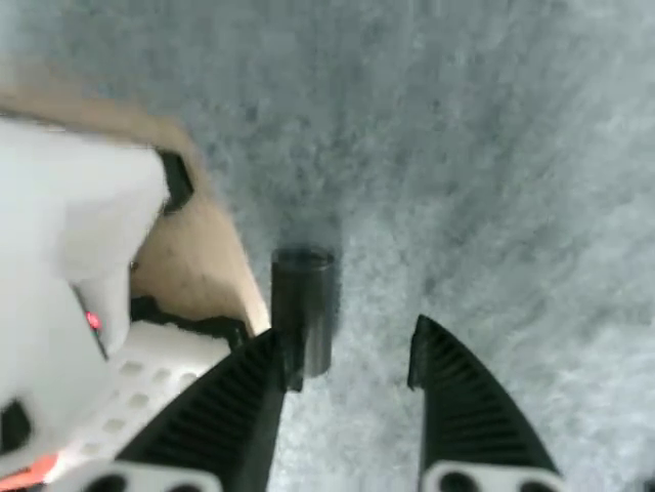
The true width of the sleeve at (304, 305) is 1.9 centimetres.
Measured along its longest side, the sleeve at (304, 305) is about 3.9 centimetres.
